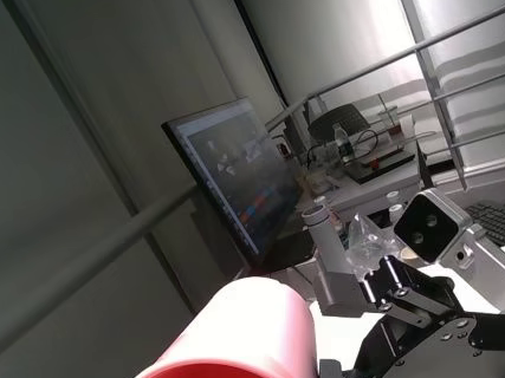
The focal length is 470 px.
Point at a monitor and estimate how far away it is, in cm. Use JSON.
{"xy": [224, 143], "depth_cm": 116.6}
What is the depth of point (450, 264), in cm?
34.2
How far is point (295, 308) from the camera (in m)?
0.195
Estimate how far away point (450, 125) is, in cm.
301.4
